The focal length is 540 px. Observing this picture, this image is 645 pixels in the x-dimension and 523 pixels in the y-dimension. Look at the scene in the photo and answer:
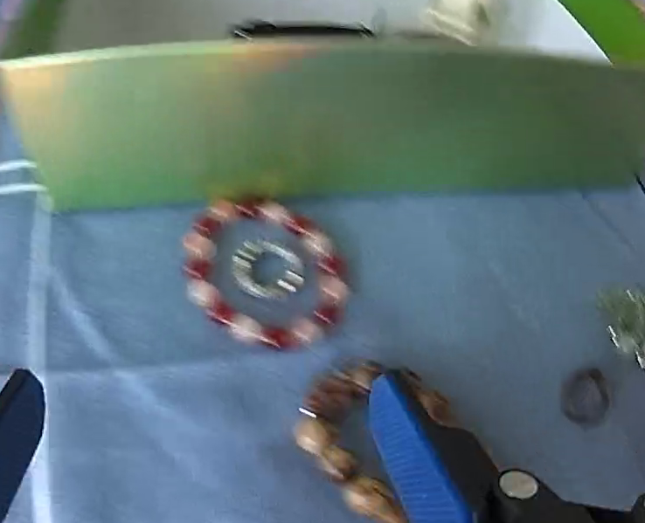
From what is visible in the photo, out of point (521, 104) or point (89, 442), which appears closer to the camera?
point (89, 442)

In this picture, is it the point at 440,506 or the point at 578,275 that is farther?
the point at 578,275

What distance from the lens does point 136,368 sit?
160 millimetres

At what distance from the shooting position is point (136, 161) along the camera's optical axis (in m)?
0.172

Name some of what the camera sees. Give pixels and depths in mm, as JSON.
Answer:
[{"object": "green box", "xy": [343, 136], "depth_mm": 181}]

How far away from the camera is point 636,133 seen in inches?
8.20

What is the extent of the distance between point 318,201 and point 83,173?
8.9cm

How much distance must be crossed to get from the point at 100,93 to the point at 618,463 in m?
0.215

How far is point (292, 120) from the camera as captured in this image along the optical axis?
17.0cm

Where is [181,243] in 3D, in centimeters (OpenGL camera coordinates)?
(-5.1, 0.7, -18.9)

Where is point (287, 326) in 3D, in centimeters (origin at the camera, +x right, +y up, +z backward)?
(-1.1, -2.1, -17.5)

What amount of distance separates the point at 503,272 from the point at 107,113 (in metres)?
0.155

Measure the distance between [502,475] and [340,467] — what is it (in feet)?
0.239

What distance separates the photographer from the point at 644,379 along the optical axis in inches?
7.27

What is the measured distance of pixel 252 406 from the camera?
0.524 feet

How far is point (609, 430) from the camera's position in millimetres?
171

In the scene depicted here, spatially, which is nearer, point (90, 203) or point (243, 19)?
point (90, 203)

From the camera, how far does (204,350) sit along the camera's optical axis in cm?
16.7
